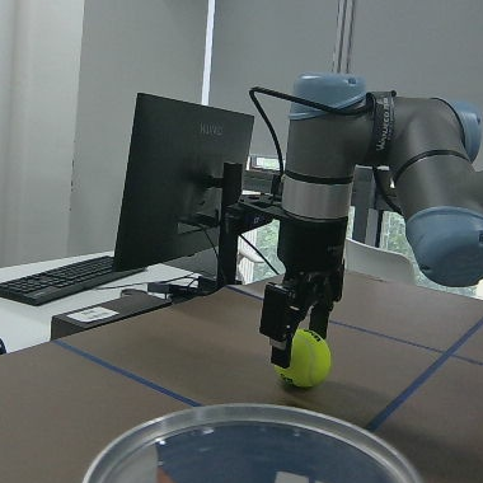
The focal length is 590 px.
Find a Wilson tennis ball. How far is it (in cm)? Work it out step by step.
Position in the image: (309, 367)
Edges: (292, 384), (321, 337)
Apparent size = sqrt((321 - 292)**2 + (384 - 337)**2) = 55 px
Actual size ~ 6.3 cm
Depth = focal length * actual size / apparent size = 590 * 6.3 / 55 = 67.6 cm
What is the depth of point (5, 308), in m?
1.186
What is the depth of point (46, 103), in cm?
246.0
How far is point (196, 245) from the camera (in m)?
1.270
